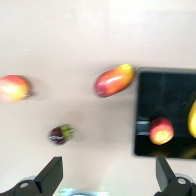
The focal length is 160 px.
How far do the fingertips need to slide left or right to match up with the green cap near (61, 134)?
About 17.5 centimeters to the left.
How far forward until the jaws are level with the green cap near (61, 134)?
About 32.7 centimeters along the axis.
